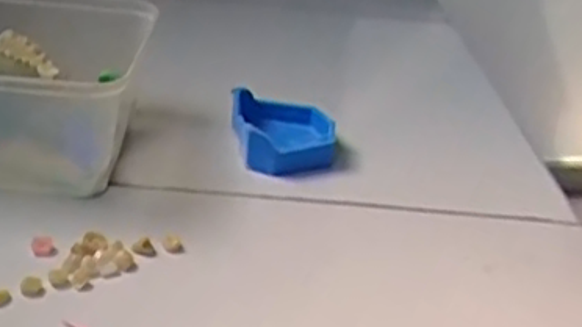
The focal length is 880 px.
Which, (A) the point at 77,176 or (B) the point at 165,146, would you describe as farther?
(B) the point at 165,146

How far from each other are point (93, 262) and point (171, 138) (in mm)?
169

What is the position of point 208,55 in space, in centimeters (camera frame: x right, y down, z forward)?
(-10.1, -13.3, 107.9)

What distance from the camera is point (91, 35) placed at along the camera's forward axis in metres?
0.579

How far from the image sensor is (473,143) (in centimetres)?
105.6

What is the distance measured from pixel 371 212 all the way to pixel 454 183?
0.659 m

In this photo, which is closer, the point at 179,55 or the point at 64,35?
the point at 64,35

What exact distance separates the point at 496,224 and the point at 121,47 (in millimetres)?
263

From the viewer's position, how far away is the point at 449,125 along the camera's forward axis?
1.053 metres

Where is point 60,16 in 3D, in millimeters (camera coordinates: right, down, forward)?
(-153, -98, 577)

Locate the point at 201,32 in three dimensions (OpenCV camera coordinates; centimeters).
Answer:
(-10.7, -15.6, 104.4)

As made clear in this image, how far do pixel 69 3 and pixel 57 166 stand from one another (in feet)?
0.472

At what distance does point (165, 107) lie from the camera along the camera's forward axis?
58.6cm

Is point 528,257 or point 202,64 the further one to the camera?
point 202,64

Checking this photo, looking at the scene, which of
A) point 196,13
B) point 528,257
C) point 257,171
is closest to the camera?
point 528,257

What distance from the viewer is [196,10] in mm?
1017

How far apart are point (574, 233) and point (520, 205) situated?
26.55 inches

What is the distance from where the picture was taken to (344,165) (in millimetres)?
563

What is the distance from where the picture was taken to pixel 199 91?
113.8 cm

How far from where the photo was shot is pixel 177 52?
1096mm

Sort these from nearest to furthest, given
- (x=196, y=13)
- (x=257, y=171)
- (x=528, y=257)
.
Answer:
(x=528, y=257) → (x=257, y=171) → (x=196, y=13)

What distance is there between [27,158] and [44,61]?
0.320 ft

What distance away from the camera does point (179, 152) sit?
0.571 metres
